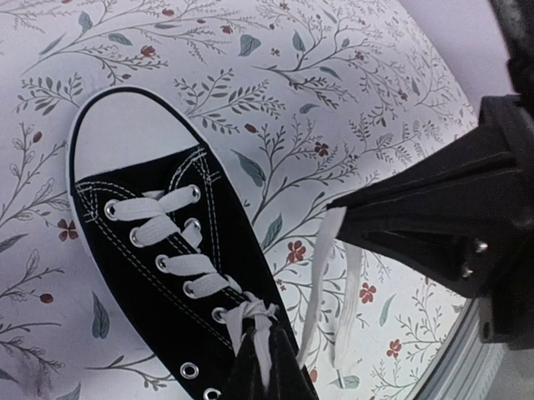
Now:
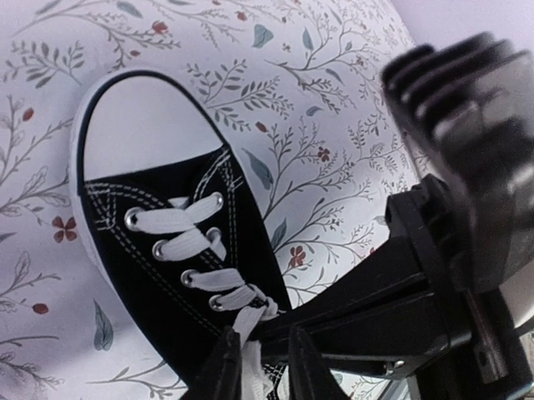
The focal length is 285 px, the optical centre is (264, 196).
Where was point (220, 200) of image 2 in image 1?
[196, 192]
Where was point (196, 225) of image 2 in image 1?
[170, 214]
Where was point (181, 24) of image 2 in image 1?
[168, 45]
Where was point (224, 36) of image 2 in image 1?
[209, 50]
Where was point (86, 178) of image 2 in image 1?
[75, 180]
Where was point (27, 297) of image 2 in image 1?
[35, 288]
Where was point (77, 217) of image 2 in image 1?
[73, 215]
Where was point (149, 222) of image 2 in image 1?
[122, 211]
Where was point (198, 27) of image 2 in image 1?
[184, 46]
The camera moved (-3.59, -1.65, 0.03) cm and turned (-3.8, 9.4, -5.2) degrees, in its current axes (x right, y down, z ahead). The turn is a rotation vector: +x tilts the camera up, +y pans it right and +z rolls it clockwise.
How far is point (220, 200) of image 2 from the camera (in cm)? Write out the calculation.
In image 1: (196, 192)
Lens distortion: small
With the camera's turn undone = (196, 192) rotated by (3.8, -9.4, 5.2) degrees = (145, 164)
Shift in x = 145 - 220 = -75 px
Pixels from centre = 145 - 264 = -119 px
Depth = (focal length * move right - pixels from centre * move ahead) / shift = (285 * (-3.59) - (-119) * 0.03) / (-75) = (-1023.15 - (-3.57)) / (-75) = -1019.58 / (-75) = 13.6 cm
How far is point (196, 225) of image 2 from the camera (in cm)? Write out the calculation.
In image 1: (170, 214)
Lens distortion: small
With the camera's turn undone = (170, 214) rotated by (3.8, -9.4, 5.2) degrees = (114, 184)
Shift in x = 114 - 196 = -82 px
Pixels from centre = 114 - 264 = -150 px
Depth = (focal length * move right - pixels from centre * move ahead) / shift = (285 * (-3.59) - (-150) * 0.03) / (-82) = (-1023.15 - (-4.5)) / (-82) = -1018.65 / (-82) = 12.4 cm
